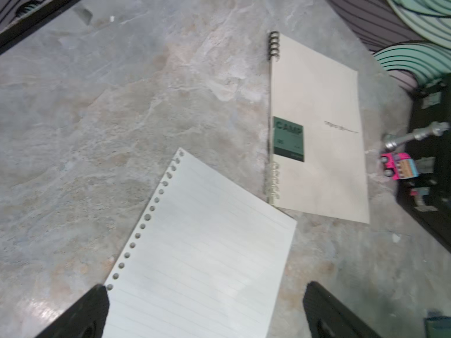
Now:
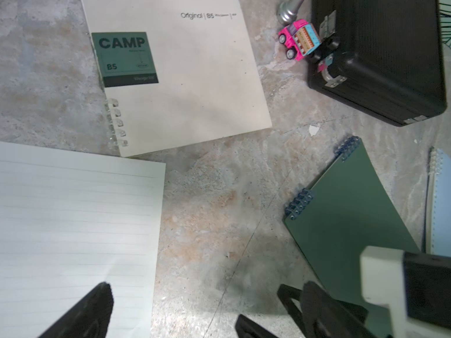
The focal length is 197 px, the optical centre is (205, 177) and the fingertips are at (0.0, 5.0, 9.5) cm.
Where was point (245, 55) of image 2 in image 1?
[359, 163]
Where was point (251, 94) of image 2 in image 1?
[358, 193]
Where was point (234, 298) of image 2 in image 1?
out of view
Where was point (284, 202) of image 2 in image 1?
[366, 290]
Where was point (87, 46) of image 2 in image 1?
[266, 122]
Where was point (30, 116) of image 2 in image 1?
[225, 154]
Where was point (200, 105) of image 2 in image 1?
[326, 187]
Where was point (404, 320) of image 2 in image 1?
out of view
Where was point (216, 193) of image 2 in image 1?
[320, 259]
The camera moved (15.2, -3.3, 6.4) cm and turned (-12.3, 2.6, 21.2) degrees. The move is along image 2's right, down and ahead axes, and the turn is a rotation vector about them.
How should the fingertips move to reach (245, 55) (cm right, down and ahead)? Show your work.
Same point in image 1: (359, 163)
Lens distortion: small
With the camera's turn undone = (359, 163) rotated by (12.3, -2.6, -21.2) degrees = (332, 65)
Parallax in x = 332 - 245 = 87 px
Pixels from centre = 332 - 205 = 127 px
Depth = (focal length · move right - pixels from centre · move ahead) / parallax = (197 · 15.2 - 127 · 6.4) / 87 = (2994.4 - 812.8) / 87 = 2181.6 / 87 = 25.1 cm
Right of the camera ≈ 5.0 cm
Down from the camera ≈ -14.6 cm
Offset = (right, down, depth) - fingertips = (5.0, -14.6, 25.1) - (0.0, 5.0, 9.5) = (5.0, -19.6, 15.6) cm
Between the fingers? no
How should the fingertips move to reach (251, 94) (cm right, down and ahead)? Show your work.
Same point in image 1: (358, 193)
Lens distortion: small
With the camera's turn undone = (358, 193) rotated by (12.3, -2.6, -21.2) degrees = (337, 96)
Parallax in x = 337 - 251 = 86 px
Pixels from centre = 337 - 205 = 132 px
Depth = (focal length · move right - pixels from centre · move ahead) / parallax = (197 · 15.2 - 132 · 6.4) / 86 = (2994.4 - 844.8) / 86 = 2149.6 / 86 = 25.0 cm
Right of the camera ≈ 5.8 cm
Down from the camera ≈ -9.9 cm
Offset = (right, down, depth) - fingertips = (5.8, -9.9, 25.0) - (0.0, 5.0, 9.5) = (5.8, -14.9, 15.5) cm
Between the fingers? no
